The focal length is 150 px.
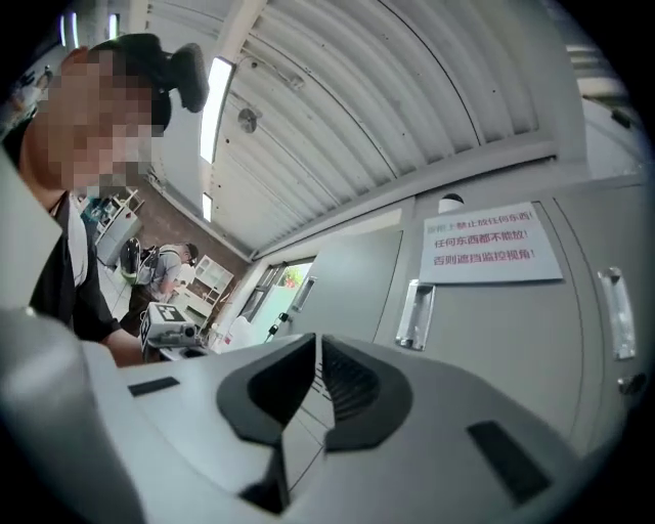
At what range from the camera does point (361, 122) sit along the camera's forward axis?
0.929 m

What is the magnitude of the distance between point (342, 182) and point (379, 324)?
5.111 ft

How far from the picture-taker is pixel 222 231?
3.876 m

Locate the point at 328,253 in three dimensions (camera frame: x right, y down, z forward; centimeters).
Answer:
(1.7, -2.4, 47.8)

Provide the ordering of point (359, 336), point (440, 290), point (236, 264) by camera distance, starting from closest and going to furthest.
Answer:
1. point (440, 290)
2. point (359, 336)
3. point (236, 264)

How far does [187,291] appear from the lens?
348.6 cm

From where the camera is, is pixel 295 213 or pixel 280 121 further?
pixel 295 213

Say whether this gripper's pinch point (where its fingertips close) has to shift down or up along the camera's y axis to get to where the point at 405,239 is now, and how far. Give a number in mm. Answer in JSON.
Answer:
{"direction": "up", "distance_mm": 99}

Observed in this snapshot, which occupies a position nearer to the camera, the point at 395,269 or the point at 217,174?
the point at 395,269

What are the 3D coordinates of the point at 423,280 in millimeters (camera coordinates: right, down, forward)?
(159, 31, 219)

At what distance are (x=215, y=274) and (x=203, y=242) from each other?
98.2 cm

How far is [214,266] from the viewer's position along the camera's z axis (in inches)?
151.64

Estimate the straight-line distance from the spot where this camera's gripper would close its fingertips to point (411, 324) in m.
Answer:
0.161

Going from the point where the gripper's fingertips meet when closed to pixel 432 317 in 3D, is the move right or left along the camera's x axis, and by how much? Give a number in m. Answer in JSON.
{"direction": "right", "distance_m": 0.157}

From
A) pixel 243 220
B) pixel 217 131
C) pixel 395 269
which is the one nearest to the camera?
pixel 395 269

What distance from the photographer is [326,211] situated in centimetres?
193.7

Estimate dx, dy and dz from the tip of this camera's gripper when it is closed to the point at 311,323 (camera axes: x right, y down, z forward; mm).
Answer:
(-18, 91, 233)

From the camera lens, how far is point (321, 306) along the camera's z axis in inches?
13.93

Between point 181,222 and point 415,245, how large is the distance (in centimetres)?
516.3

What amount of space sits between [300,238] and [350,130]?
169.6cm

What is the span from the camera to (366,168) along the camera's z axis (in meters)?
1.256

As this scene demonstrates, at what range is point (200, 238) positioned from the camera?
364.3cm

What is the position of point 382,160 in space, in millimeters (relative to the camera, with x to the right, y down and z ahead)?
(506, -855, 1131)

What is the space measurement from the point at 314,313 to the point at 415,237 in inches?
11.01

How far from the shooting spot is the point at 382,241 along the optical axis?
1.184 ft

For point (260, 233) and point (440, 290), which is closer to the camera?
point (440, 290)

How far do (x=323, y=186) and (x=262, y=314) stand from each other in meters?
2.275
